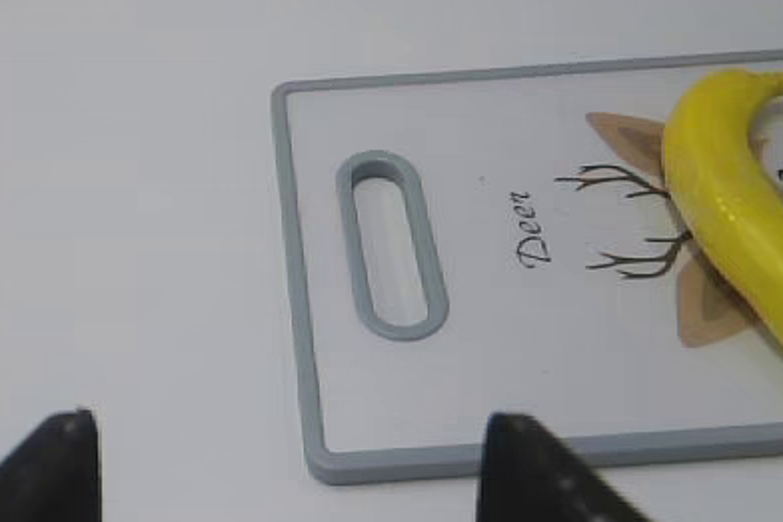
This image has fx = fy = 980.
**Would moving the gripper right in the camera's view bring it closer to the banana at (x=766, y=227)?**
Yes.

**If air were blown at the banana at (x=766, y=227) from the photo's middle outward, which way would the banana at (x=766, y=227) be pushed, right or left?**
Right.

